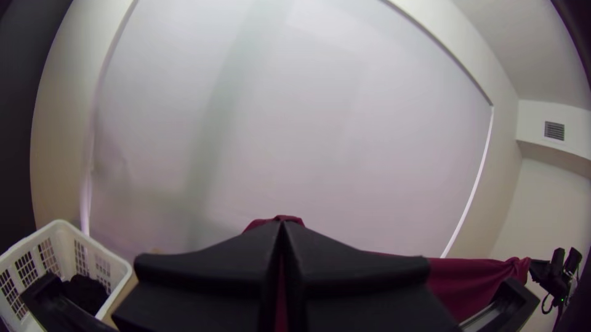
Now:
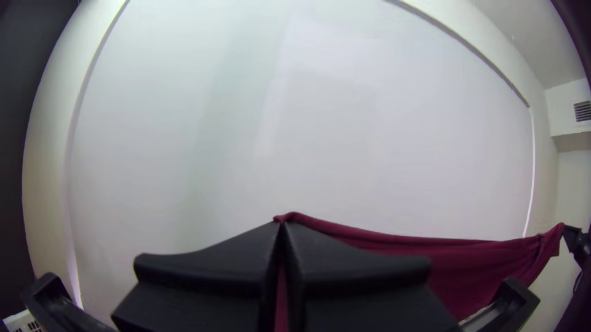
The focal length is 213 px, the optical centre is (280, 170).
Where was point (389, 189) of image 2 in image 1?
[349, 133]
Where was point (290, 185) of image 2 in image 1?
[283, 118]
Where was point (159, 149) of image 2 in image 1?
[193, 83]
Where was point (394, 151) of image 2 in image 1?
[357, 109]
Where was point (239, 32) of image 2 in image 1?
[263, 10]
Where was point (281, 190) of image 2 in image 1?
[276, 120]
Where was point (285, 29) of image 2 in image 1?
[297, 14]
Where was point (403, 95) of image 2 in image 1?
[371, 74]
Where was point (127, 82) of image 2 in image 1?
[169, 30]
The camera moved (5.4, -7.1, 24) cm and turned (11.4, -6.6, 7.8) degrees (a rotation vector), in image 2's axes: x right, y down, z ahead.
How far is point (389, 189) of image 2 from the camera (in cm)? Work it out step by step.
Match in image 1: (349, 133)
Lens distortion: too large to triangulate
Depth ≈ 46.8 cm
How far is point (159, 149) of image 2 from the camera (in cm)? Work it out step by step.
Match in image 1: (193, 83)
Lens distortion: too large to triangulate
Depth ≈ 45.7 cm
